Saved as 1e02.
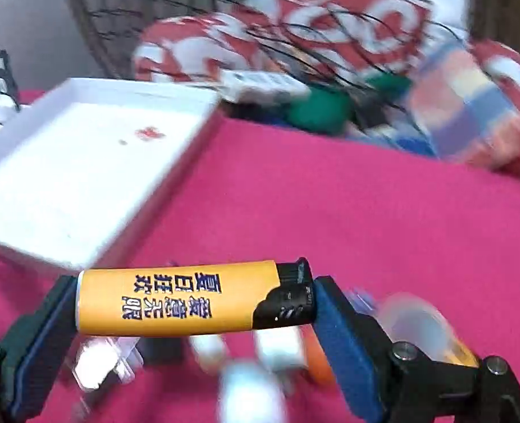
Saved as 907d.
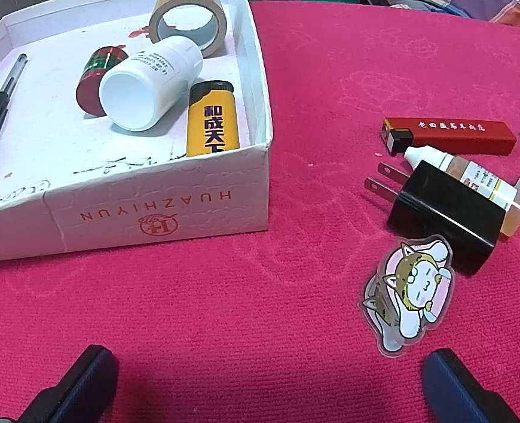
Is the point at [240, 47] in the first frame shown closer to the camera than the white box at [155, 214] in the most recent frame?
no

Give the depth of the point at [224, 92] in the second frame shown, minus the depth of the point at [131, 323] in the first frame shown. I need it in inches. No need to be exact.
3 in

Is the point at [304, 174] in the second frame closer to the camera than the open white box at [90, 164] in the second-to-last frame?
yes

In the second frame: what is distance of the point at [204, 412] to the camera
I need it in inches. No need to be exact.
4 in

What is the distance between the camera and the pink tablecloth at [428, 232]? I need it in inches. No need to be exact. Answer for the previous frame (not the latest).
12 in

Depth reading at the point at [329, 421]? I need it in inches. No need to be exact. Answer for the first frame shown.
8 in

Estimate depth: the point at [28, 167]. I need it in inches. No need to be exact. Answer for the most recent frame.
7 in

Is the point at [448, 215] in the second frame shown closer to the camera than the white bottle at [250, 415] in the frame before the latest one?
yes

